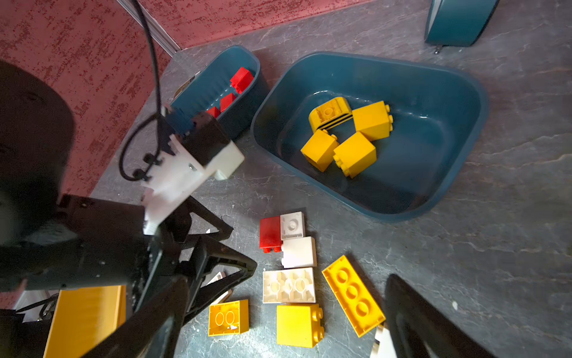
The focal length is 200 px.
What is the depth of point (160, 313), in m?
0.076
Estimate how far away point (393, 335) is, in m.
0.086
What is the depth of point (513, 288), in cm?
17.0
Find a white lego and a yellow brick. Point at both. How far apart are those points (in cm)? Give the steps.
White lego: at (287, 285), depth ~ 23.2 cm
Yellow brick: at (354, 153), depth ~ 24.3 cm
Difference across the image ~ 16.5 cm
Depth difference = 24.3 - 23.2 = 1.1 cm
Total distance = sqrt(difference across the image**2 + depth difference**2) = sqrt(16.5**2 + 1.1**2) = 16.5 cm
